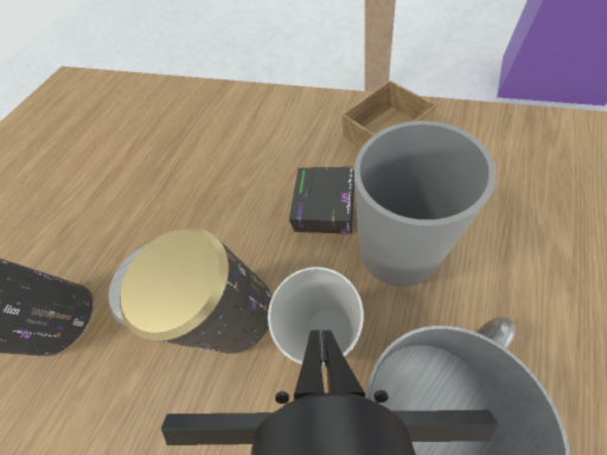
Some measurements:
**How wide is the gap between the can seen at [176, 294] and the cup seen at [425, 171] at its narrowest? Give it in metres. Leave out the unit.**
0.091

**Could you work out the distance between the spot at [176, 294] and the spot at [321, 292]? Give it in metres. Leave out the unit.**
0.106

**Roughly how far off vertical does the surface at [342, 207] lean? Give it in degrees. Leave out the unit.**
90

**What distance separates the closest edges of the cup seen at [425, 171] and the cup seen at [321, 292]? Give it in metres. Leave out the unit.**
0.034

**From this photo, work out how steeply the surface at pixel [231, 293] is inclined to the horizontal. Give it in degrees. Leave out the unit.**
90

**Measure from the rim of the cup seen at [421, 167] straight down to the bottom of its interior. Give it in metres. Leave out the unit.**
0.119

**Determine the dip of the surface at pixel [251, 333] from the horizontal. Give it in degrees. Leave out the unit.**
90

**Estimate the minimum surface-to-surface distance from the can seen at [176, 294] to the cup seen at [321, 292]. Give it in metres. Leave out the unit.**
0.023

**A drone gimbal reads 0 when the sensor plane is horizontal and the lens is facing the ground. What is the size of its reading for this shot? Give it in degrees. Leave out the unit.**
30

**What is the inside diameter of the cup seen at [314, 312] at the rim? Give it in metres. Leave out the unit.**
0.056

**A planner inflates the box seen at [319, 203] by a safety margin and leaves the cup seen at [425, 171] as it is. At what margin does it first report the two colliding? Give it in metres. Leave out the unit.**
0.010

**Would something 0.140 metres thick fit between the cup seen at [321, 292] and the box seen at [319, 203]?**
No

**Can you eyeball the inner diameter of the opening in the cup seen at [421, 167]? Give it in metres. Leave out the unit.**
0.070

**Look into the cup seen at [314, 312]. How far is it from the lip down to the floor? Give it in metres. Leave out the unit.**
0.084

